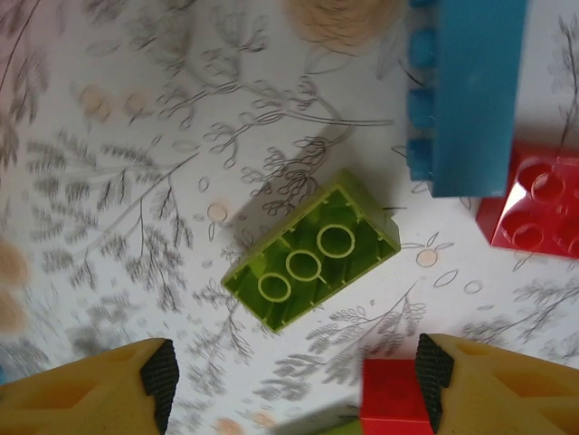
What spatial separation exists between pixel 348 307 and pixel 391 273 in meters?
0.026

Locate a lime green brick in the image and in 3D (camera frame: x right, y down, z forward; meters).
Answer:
(313, 249), at (0.008, 0.012, 0.128)

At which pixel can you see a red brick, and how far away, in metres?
(534, 204), 0.106 metres

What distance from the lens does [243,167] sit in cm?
14.3

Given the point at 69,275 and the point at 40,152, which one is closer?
the point at 40,152

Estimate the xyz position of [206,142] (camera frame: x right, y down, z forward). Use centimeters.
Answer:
(-3.4, -3.0, 14.2)

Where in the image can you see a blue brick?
(470,90)

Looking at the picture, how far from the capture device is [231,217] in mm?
154

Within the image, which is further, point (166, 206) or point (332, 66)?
point (166, 206)

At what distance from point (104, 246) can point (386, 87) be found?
0.495 feet

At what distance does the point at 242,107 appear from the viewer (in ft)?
0.436

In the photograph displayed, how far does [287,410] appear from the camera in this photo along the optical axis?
0.197 metres

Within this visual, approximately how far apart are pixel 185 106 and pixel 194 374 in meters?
0.149

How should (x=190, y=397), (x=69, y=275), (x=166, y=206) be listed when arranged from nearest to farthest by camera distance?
1. (x=166, y=206)
2. (x=69, y=275)
3. (x=190, y=397)

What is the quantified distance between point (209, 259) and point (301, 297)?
0.168 ft

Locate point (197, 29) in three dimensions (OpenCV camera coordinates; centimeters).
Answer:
(-3.4, -6.7, 12.5)

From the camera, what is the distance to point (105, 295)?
0.626ft

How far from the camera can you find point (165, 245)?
168 millimetres

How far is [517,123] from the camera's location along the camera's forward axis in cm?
11.5

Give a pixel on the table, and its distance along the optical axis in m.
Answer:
[136, 181], 0.157 m

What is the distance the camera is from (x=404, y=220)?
0.451 ft
